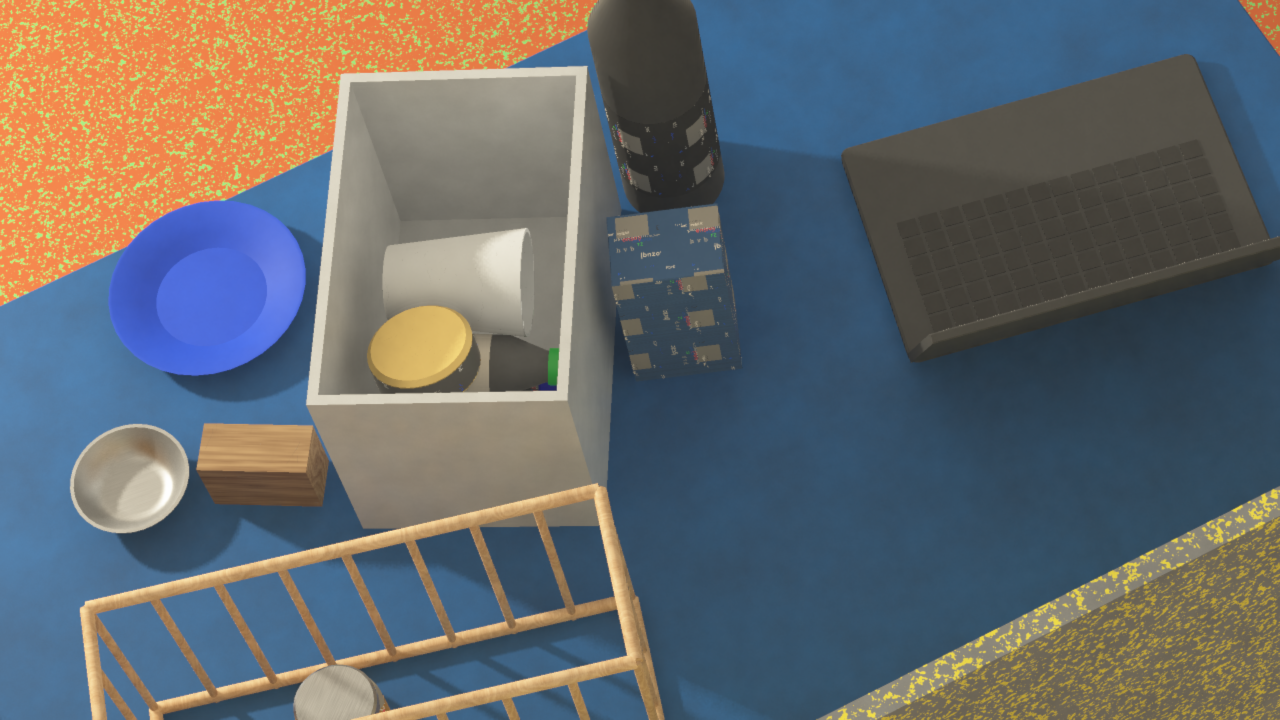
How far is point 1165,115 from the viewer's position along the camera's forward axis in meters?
2.605

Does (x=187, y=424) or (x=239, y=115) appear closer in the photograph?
(x=187, y=424)

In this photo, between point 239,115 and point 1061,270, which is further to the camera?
point 239,115

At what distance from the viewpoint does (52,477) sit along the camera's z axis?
258.0cm

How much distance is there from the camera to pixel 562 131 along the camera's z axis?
8.262 feet

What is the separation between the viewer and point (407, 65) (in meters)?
3.816

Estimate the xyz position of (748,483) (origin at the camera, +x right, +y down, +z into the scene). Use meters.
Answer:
(0.088, 0.100, 2.500)

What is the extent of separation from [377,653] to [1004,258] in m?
0.612

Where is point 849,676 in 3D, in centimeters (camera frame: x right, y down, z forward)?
(16.4, 24.8, 241.0)

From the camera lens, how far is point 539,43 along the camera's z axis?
3.808 m

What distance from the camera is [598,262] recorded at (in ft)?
8.169

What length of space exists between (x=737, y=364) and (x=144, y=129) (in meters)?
1.480

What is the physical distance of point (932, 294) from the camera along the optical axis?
254.9cm

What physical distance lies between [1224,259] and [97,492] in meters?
0.941

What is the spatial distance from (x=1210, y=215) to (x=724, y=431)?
443 mm

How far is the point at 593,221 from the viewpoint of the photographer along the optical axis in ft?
8.088

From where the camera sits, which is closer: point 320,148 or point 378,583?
point 378,583
